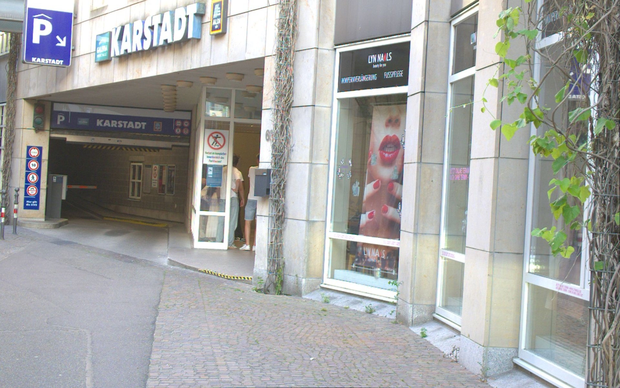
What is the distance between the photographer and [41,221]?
27.7 metres

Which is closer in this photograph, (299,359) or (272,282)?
(299,359)

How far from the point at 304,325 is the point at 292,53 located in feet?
15.0

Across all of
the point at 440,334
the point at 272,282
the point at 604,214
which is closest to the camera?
the point at 604,214

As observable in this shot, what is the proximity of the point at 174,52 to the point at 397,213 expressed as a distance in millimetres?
7330

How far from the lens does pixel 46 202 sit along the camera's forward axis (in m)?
28.3

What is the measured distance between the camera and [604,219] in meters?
7.20

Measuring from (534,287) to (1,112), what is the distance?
2688 centimetres

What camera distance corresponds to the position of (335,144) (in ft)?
47.6

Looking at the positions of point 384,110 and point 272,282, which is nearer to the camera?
point 272,282

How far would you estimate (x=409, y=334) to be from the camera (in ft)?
37.4

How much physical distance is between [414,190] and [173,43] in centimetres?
791

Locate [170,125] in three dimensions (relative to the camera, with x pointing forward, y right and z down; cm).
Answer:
(2875, -356, -167)

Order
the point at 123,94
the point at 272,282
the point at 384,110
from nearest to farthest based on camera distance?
the point at 272,282 → the point at 384,110 → the point at 123,94

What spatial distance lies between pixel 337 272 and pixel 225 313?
233cm

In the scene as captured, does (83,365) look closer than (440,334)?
Yes

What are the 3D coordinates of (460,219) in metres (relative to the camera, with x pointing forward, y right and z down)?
(11.73, 1.62, 0.31)

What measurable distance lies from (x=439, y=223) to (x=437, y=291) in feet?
2.33

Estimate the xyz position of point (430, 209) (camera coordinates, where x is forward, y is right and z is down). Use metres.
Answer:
(11.70, 1.30, 0.20)

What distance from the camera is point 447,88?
11.7 m

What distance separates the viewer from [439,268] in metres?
11.7

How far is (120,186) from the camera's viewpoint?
3745 cm

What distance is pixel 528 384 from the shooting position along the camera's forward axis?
832 cm
